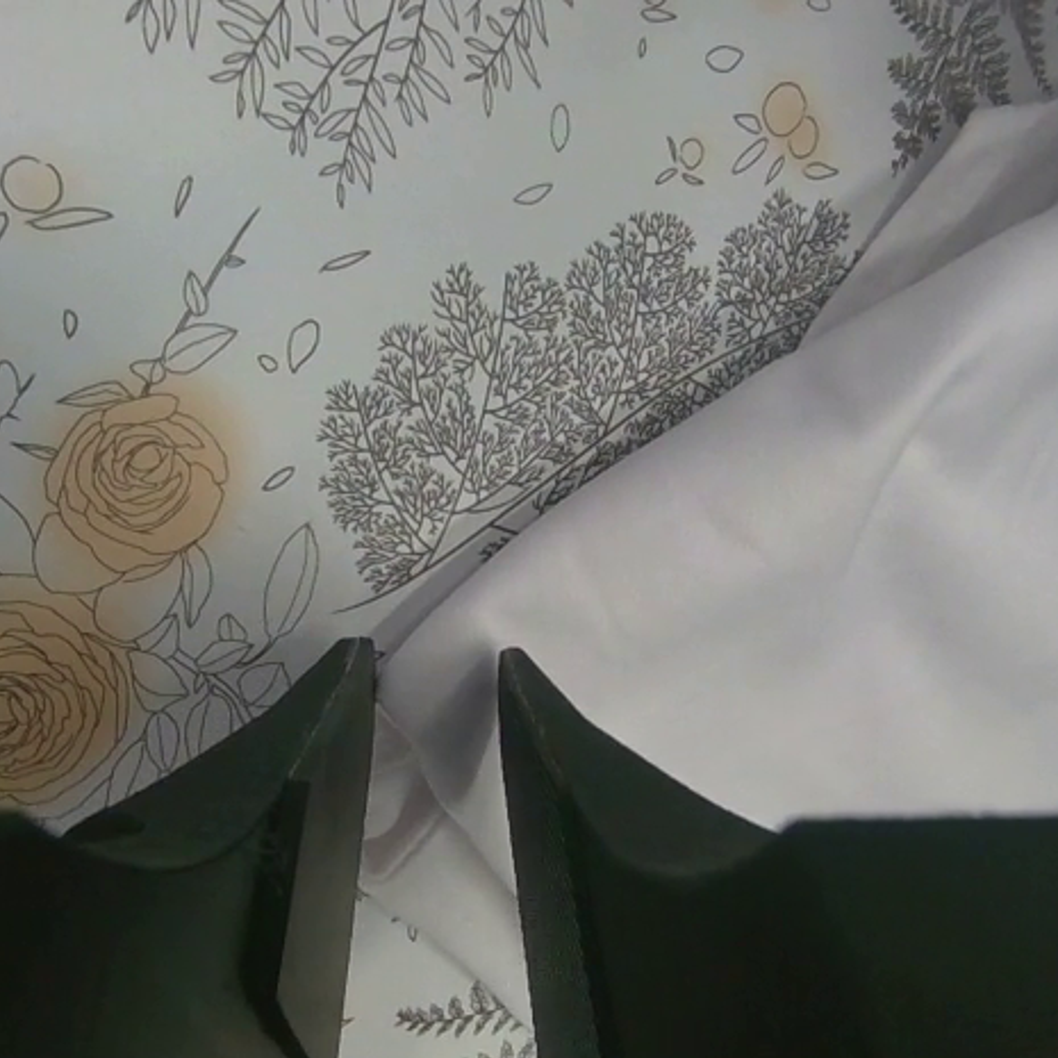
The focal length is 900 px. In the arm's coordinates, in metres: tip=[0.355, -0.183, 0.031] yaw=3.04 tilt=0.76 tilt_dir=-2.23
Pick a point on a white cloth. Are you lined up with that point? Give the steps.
White cloth: pixel (881, 585)
Where the gripper would land if lowered straight down: (428, 662)
Offset right in the picture ~ 0.095 m
Offset up in the picture ~ 0.004 m
Picture right, in the arm's axes = (cos(yaw), sin(yaw)) = (cos(3.04), sin(3.04)) = (-0.995, 0.101)
Picture up, in the arm's axes = (-sin(yaw), cos(yaw)) = (-0.101, -0.995)
Move = offset right * picture right + offset up * picture up = 0.095 * (-0.995, 0.101) + 0.004 * (-0.101, -0.995) = (-0.095, 0.006) m
Target = tip + move = (0.355, -0.183) + (-0.095, 0.006) = (0.260, -0.177) m
Distance to move = sqrt((-0.095)**2 + 0.006**2) = 0.095 m
Lined up (within 0.02 m)? 0.095 >= 0.02, so no
